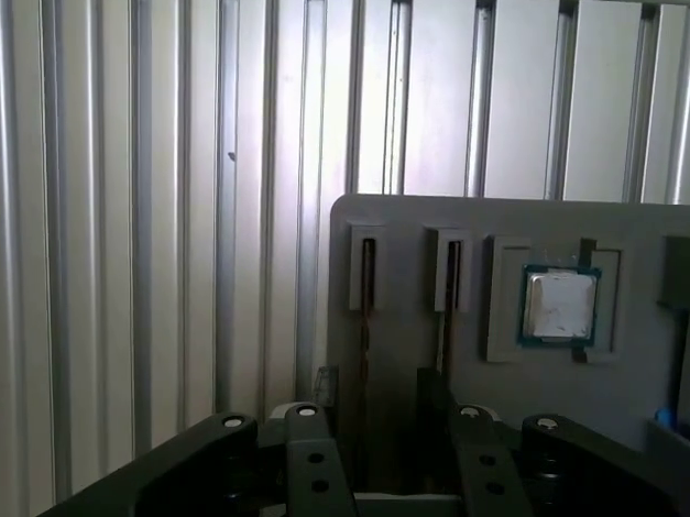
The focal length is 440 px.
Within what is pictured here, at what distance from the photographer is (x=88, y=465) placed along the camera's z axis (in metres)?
0.22

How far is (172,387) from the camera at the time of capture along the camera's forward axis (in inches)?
8.50

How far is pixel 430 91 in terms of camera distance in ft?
0.67

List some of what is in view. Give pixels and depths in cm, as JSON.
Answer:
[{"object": "tray", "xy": [634, 231], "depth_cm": 20.3}, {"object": "ram", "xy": [363, 316], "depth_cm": 18.9}, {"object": "processor chip", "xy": [559, 304], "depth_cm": 19.4}]

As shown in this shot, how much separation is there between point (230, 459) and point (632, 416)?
8.04 inches

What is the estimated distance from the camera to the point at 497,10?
0.659 ft

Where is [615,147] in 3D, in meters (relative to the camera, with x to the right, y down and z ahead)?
(0.131, -0.054, 0.208)

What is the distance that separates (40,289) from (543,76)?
0.26 meters

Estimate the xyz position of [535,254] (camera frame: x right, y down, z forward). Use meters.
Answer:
(0.088, -0.002, 0.199)

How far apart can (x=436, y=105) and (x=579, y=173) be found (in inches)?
3.04

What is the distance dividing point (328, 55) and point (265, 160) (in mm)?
56

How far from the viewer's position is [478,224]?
0.20 m

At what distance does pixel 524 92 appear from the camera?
205 millimetres

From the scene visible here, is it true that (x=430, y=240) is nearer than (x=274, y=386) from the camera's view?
Yes

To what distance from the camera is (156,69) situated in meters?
0.20

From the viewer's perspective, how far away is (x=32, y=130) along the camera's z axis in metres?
0.20
